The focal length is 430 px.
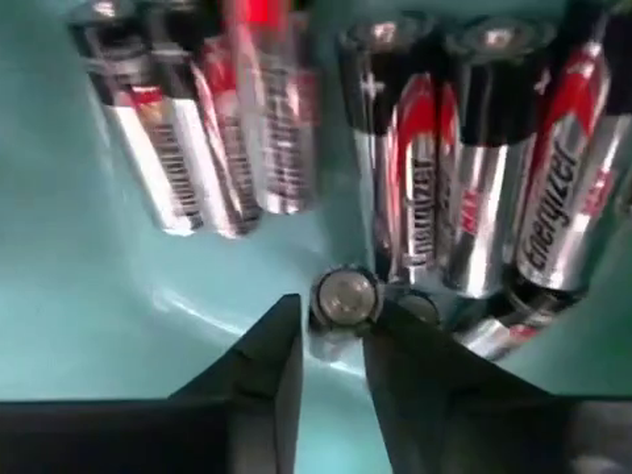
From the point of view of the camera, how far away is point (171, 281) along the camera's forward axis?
0.457ft

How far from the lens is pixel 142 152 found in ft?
0.30

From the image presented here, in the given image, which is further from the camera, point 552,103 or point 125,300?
point 125,300

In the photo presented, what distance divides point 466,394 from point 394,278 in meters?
0.04

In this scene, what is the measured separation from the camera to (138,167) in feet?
0.31

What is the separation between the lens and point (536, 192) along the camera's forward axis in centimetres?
8.2

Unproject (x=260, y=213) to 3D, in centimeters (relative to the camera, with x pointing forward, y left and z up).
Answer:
(10.3, 1.4, 0.6)

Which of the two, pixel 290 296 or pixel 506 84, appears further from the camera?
pixel 290 296

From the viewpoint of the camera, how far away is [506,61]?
65 millimetres

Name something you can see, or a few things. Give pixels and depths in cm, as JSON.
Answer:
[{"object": "upright battery", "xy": [341, 299], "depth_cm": 9.1}]

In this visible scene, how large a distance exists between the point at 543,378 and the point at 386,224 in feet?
0.23

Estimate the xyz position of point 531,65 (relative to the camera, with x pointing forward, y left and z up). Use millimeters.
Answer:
(66, -32, 26)

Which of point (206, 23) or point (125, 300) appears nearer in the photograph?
point (206, 23)

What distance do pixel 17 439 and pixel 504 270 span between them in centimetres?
9.0

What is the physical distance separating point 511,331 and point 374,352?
0.04m

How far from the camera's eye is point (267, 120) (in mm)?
81

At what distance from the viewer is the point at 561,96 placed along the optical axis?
70mm

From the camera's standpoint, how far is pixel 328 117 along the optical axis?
8.8 cm
